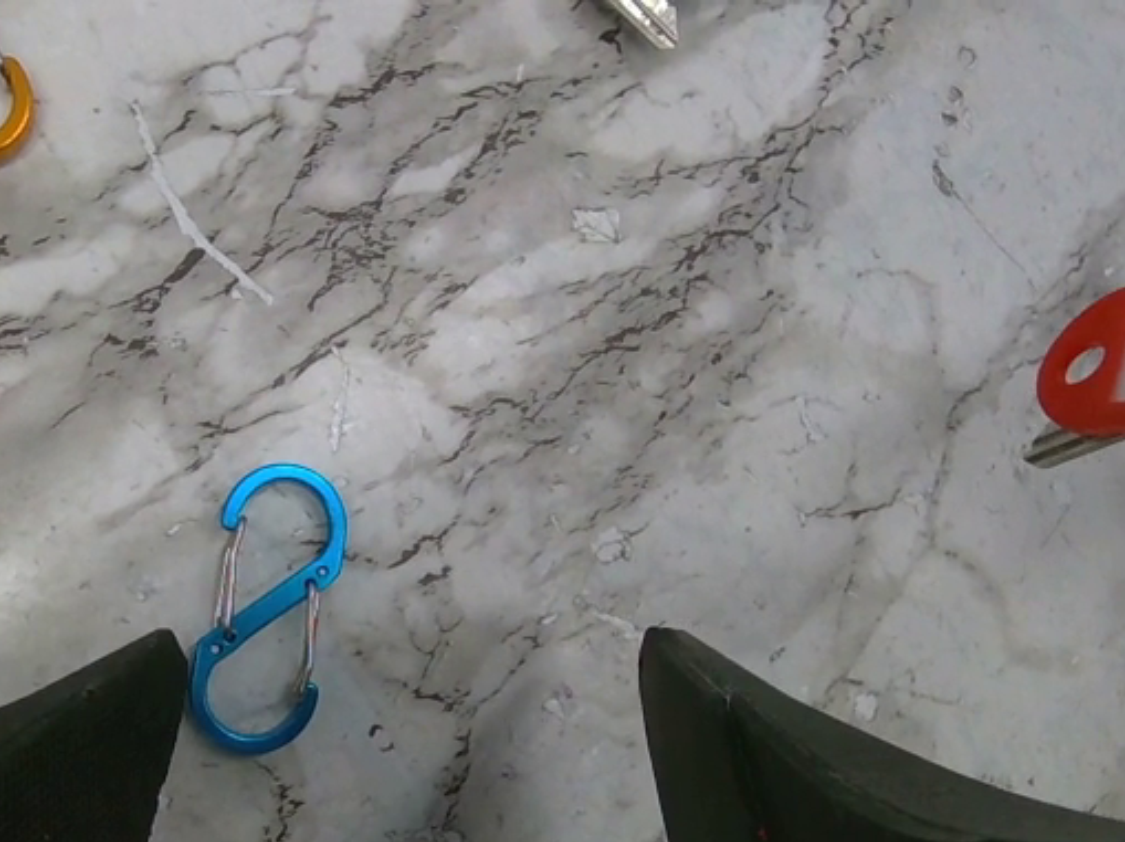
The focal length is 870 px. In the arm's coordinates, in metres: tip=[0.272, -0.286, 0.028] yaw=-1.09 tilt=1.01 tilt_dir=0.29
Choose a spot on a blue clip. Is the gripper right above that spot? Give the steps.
Blue clip: at (230, 630)
Where the gripper would land: (388, 648)
Gap right in the picture ~ -0.029 m
Gap up in the picture ~ 0.004 m
Picture right, in the arm's axes = (cos(yaw), sin(yaw)) = (cos(-1.09), sin(-1.09)) = (0.462, -0.887)
Picture up, in the arm's axes = (-sin(yaw), cos(yaw)) = (0.887, 0.462)
Move = gap right * picture right + gap up * picture up = -0.029 * (0.462, -0.887) + 0.004 * (0.887, 0.462) = (-0.010, 0.028) m
Goal = tip + move = (0.272, -0.286) + (-0.010, 0.028) = (0.262, -0.258) m
Distance to move = sqrt((-0.010)**2 + 0.028**2) = 0.030 m
Lined up (within 0.02 m)? 0.030 >= 0.02, so no
